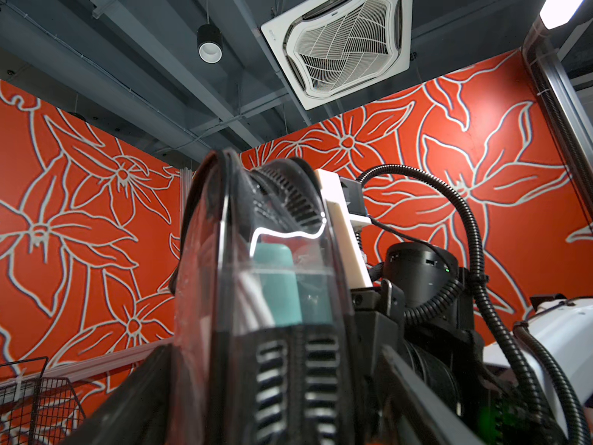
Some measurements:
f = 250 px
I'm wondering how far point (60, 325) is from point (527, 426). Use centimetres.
71.6 cm
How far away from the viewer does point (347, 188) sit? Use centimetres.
18.7 cm
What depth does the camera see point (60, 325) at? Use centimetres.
49.8 cm
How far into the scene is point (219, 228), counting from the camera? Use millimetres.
75 mm
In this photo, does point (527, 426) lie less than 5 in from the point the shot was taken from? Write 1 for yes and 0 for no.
0
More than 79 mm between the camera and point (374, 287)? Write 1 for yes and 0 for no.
1
